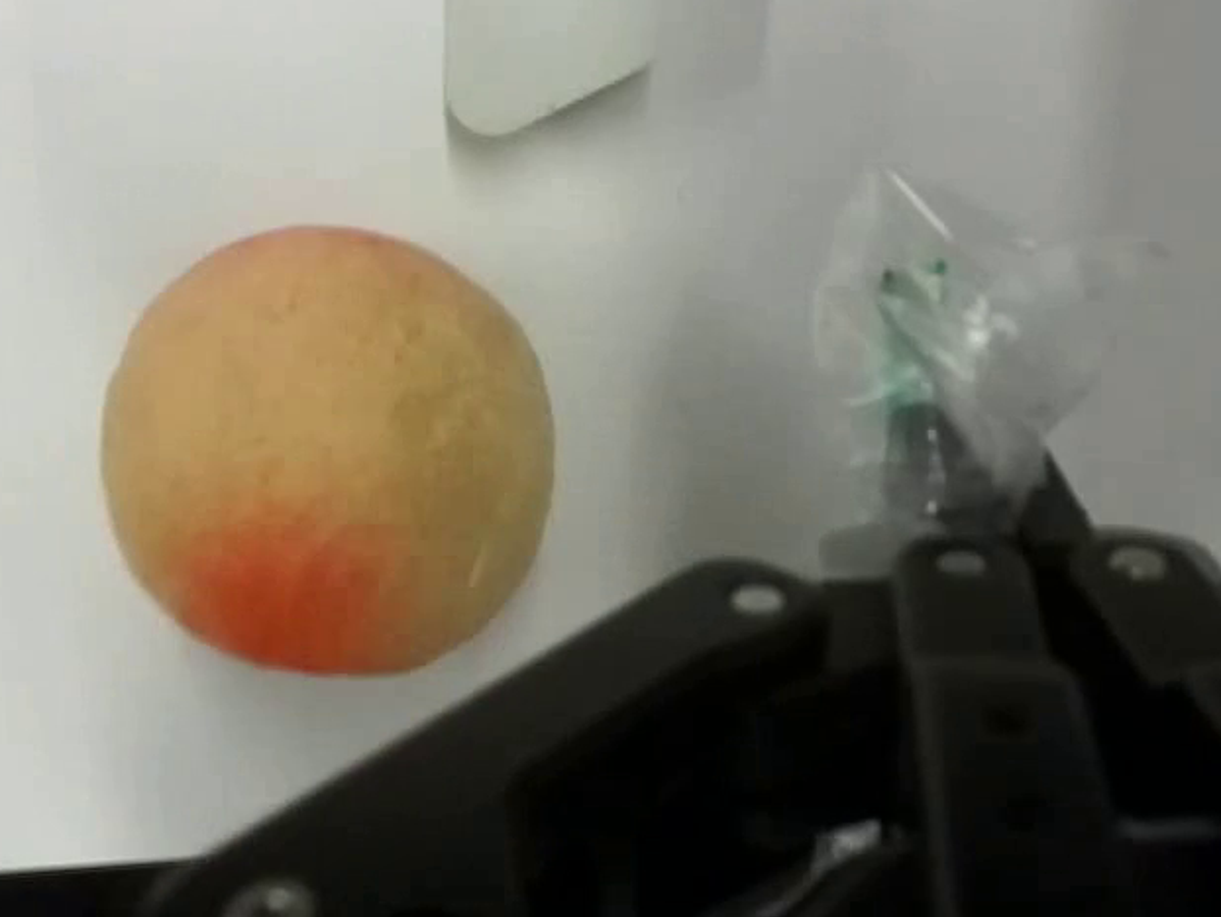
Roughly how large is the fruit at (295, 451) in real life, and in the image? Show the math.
True size ≈ 6.9 cm
Endpoints: (103, 451), (552, 451)
Apparent size = 552 - 103 = 449 px
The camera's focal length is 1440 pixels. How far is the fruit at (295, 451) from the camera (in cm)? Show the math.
Distance from the camera = focal length × true size / apparent size = 1440 × 6.9 / 449 = 22.1 cm
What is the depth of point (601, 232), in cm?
26.6
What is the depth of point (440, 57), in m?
0.25
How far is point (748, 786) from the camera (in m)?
0.12
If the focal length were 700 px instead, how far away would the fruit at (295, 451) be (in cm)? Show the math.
Distance from the camera = focal length × true size / apparent size = 700 × 6.9 / 449 = 10.8 cm
